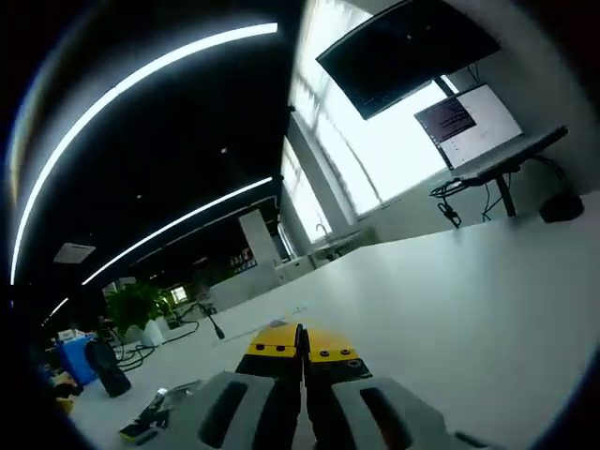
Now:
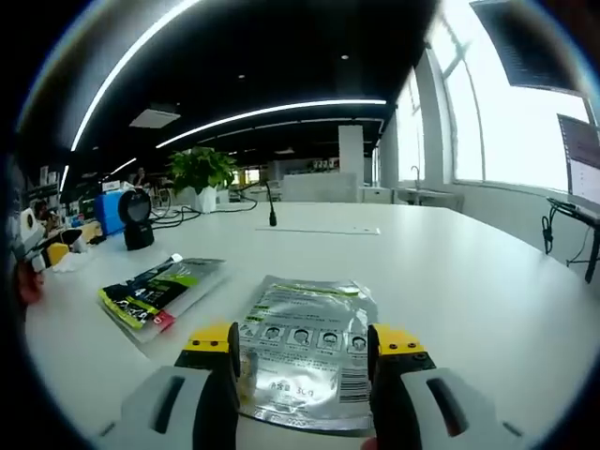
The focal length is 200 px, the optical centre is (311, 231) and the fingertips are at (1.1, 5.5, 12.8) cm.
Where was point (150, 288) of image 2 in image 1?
[160, 419]
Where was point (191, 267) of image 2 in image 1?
[182, 393]
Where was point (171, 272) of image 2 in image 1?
[168, 402]
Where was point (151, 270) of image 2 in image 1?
[148, 407]
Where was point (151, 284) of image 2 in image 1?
[158, 416]
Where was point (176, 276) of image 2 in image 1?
[175, 403]
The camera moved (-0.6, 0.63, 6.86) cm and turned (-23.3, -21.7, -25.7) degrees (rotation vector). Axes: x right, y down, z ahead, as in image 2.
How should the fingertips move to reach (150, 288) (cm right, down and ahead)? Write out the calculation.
Same point in image 1: (160, 419)
Lens distortion: too large to triangulate
Depth ≈ 15.8 cm
Right of the camera ≈ -17.6 cm
Down from the camera ≈ 6.2 cm
Offset = (right, down, depth) - fingertips = (-17.6, 6.2, 15.8) - (1.1, 5.5, 12.8) = (-18.7, 0.7, 3.0) cm
If I closed now, would that point be between the fingertips? no
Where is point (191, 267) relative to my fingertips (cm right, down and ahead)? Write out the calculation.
Same point in image 1: (182, 393)
Lens distortion: too large to triangulate
Depth ≈ 21.4 cm
Right of the camera ≈ -15.0 cm
Down from the camera ≈ 4.5 cm
Offset = (right, down, depth) - fingertips = (-15.0, 4.5, 21.4) - (1.1, 5.5, 12.8) = (-16.1, -1.0, 8.6) cm
If I closed now, would that point be between the fingertips? no
